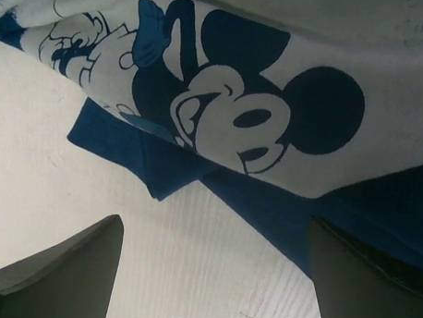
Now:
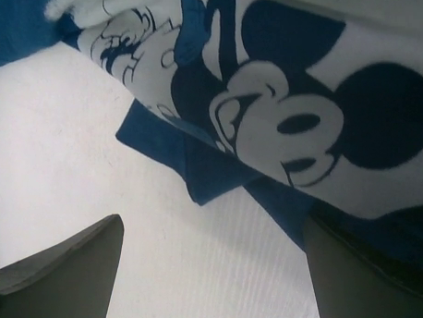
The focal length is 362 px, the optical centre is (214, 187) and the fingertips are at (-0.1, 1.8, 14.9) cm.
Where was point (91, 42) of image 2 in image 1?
[39, 42]
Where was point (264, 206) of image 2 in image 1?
[217, 195]
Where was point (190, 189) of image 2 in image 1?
[149, 185]
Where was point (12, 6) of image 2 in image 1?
out of view
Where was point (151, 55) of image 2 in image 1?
[109, 57]
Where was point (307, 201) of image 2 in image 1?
[259, 186]
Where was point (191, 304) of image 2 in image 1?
[145, 296]
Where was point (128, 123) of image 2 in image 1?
[81, 123]
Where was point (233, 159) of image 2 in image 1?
[190, 153]
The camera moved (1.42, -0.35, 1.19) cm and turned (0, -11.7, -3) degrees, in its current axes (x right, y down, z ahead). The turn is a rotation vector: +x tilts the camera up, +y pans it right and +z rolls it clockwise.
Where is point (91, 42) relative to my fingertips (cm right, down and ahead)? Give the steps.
Match in image 1: (39, 42)
Lens distortion: small
With the camera's turn undone = (39, 42) rotated by (0, 11.7, 3) degrees = (130, 46)
Disparity in x = 130 - 91 = 39 px
Pixels from centre = 130 - 214 = -84 px
Depth = (focal length * move right - pixels from centre * move ahead) / disparity = (362 * 1.42 - (-84) * 1.19) / 39 = (514.04 - (-99.96)) / 39 = 614 / 39 = 15.7 cm
Right of the camera = (x - centre x) * depth / focal length = (91 - 214) * 15.7 / 362 = -5.3 cm
Down from the camera = (y - centre y) * depth / focal length = (42 - 187) * 15.7 / 362 = -6.3 cm
Offset = (right, down, depth) - fingertips = (-5.3, -6.3, 15.7) - (-0.1, 1.8, 14.9) = (-5.2, -8.1, 0.8) cm
If I closed now, would that point be between the fingertips? no
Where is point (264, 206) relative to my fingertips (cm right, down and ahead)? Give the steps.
Match in image 1: (217, 195)
Lens distortion: small
With the camera's turn undone = (217, 195) rotated by (0, 11.7, 3) degrees = (292, 197)
Disparity in x = 292 - 264 = 28 px
Pixels from centre = 292 - 214 = 78 px
Depth = (focal length * move right - pixels from centre * move ahead) / disparity = (362 * 1.42 - 78 * 1.19) / 28 = (514.04 - 92.82) / 28 = 421.22 / 28 = 15.0 cm
Right of the camera = (x - centre x) * depth / focal length = (264 - 214) * 15.0 / 362 = 2.1 cm
Down from the camera = (y - centre y) * depth / focal length = (206 - 187) * 15.0 / 362 = 0.8 cm
Offset = (right, down, depth) - fingertips = (2.1, 0.8, 15.0) - (-0.1, 1.8, 14.9) = (2.2, -1.0, 0.1) cm
If I closed now, would that point be between the fingertips? maybe
